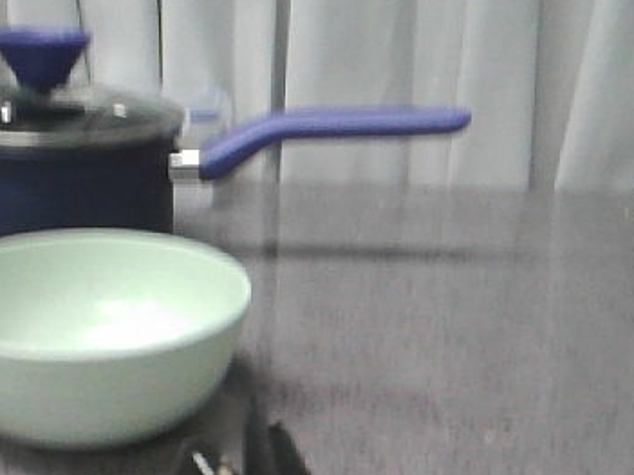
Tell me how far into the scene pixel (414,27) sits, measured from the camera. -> 0.748 m
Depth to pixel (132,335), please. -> 0.410 m
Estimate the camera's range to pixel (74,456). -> 0.335 m
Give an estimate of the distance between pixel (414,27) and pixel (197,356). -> 0.496 m
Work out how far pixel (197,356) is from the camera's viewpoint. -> 0.318 m
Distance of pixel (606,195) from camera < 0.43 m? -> nope
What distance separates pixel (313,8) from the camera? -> 0.715 m
